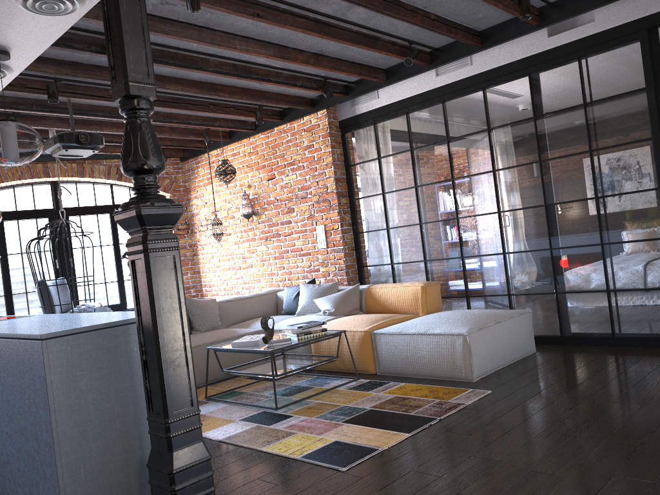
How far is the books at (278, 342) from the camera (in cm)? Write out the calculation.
Opposite edges: (266, 345), (291, 343)
Physical span ≈ 18.3 cm
Span in pixels = √((291 - 266)² + (345 - 343)²) = 25 px
Focal length ≈ 570 px
Distance from the camera = focal length · physical span / span in pixels = 570 · 18.3 / 25 = 417.2 cm
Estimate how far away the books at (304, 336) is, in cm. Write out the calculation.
Opposite edges: (287, 335), (327, 332)
Physical span ≈ 30.4 cm
Span in pixels = √((327 - 287)² + (335 - 332)²) = 40 px
Distance from the camera = focal length · physical span / span in pixels = 570 · 30.4 / 40 = 433.2 cm
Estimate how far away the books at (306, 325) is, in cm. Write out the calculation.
Opposite edges: (287, 327), (326, 323)
Physical span ≈ 29.6 cm
Span in pixels = √((326 - 287)² + (327 - 323)²) = 39 px
Distance from the camera = focal length · physical span / span in pixels = 570 · 29.6 / 39 = 432.6 cm
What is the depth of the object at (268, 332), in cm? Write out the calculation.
Opposite edges: (265, 316), (267, 344)
Physical span ≈ 19.4 cm
Span in pixels = √((267 - 265)² + (344 - 316)²) = 28 px
Distance from the camera = focal length · physical span / span in pixels = 570 · 19.4 / 28 = 394.9 cm
